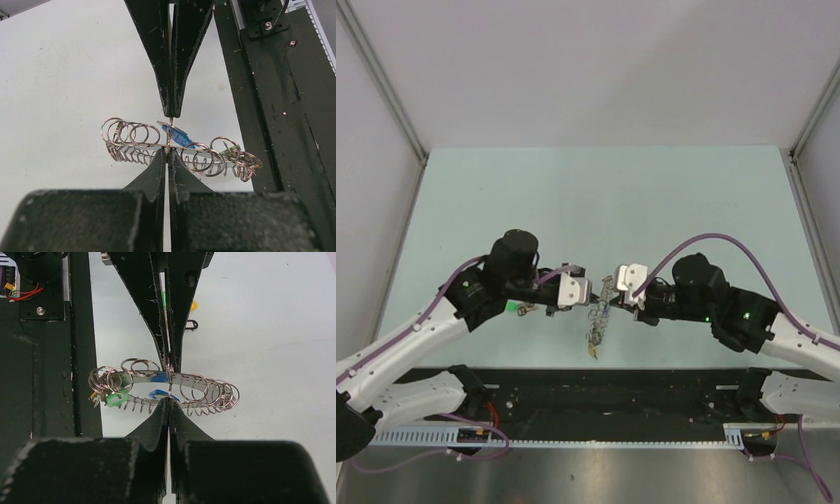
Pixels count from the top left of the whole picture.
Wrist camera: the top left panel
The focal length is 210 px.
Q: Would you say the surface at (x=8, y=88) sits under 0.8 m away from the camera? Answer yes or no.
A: Yes
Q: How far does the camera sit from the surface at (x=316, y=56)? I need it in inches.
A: 13.4 in
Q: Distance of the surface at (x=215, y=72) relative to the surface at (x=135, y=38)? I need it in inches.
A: 8.4 in
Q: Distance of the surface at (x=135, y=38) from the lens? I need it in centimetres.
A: 47.7 cm
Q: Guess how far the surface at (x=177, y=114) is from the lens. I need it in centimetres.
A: 15.3 cm
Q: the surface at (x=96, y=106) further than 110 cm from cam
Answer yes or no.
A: No
